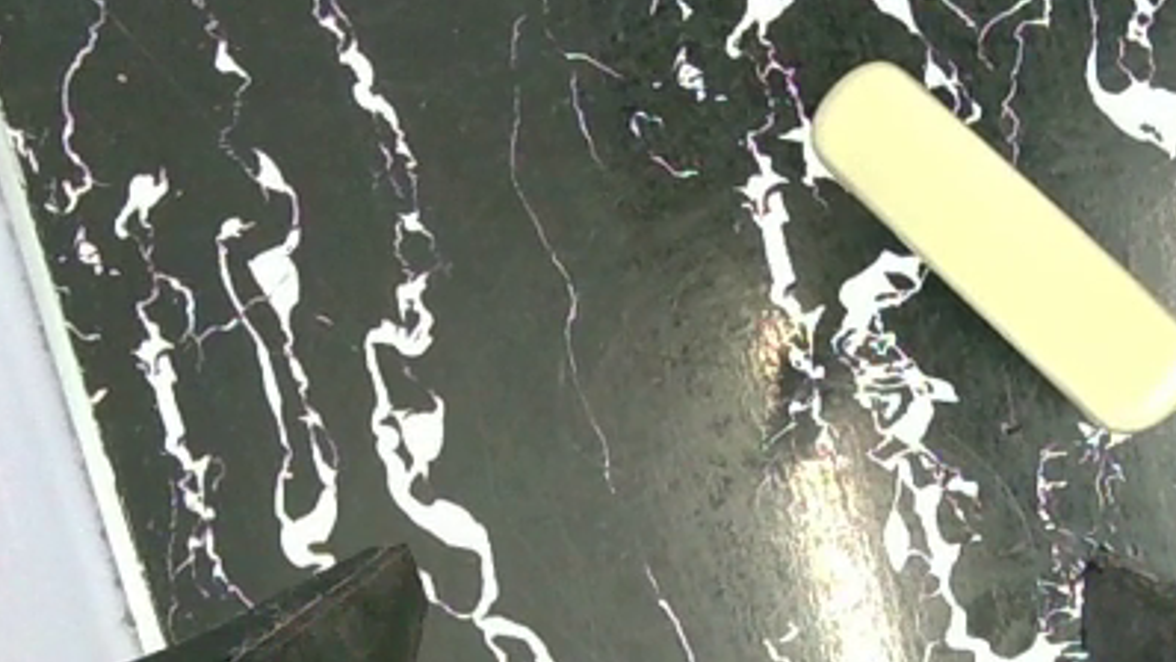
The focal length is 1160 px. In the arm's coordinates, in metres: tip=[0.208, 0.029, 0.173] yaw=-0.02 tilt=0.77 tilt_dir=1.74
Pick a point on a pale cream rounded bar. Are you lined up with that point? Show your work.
Pale cream rounded bar: pixel (1032, 273)
Spot straight below the gripper: (858, 430)
Gap right in the image: about 0.041 m
Gap up in the image: about 0.042 m
Image right, in the arm's axes = (cos(yaw), sin(yaw)) = (cos(-0.02), sin(-0.02)) = (1.000, -0.020)
Image up, in the arm's axes = (-sin(yaw), cos(yaw)) = (0.020, 1.000)
Move = gap right * image right + gap up * image up = 0.041 * (1.000, -0.020) + 0.042 * (0.020, 1.000) = (0.042, 0.041) m
Target = tip + move = (0.208, 0.029) + (0.042, 0.041) = (0.250, 0.070) m
Distance to move = sqrt(0.042^2 + 0.041^2) = 0.059 m
Lined up (within 0.02 m)? 0.059 >= 0.02, so no
